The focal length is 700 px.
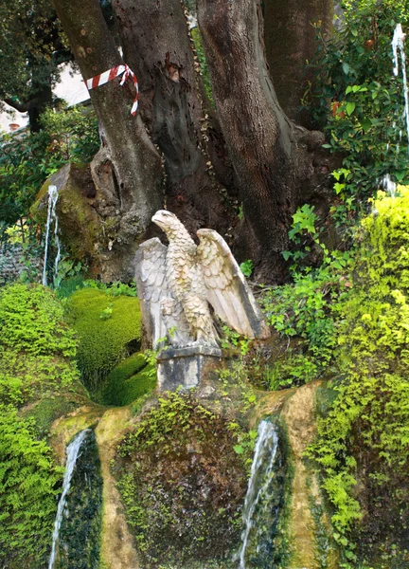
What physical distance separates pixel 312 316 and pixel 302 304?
0.20 meters

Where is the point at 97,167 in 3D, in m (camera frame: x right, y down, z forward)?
(-1.16, -1.27, 7.62)

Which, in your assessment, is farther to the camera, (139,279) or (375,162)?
(375,162)

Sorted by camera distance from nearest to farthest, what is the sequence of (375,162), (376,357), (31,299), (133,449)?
(376,357)
(133,449)
(31,299)
(375,162)

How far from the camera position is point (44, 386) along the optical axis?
5160 mm

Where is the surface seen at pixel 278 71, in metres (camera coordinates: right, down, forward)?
(0.80, -2.29, 7.58)

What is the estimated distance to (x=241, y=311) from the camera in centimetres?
466

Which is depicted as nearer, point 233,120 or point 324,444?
point 324,444

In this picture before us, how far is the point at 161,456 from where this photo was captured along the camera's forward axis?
4.41 m

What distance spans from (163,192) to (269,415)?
415 centimetres

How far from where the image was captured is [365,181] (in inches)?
251

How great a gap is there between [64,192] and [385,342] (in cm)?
540

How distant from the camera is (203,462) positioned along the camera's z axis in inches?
169

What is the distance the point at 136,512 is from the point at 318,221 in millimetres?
3211

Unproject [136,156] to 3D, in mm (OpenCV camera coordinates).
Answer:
(-718, -1350, 7461)

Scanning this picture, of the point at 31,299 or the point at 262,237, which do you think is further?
the point at 262,237

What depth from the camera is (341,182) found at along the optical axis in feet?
21.5

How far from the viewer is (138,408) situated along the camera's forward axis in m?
4.51

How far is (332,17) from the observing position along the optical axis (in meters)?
7.97

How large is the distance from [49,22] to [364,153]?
785cm

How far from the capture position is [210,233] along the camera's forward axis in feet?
14.9

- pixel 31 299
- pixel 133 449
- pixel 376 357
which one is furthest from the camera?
pixel 31 299

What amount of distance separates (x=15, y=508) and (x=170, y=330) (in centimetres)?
158
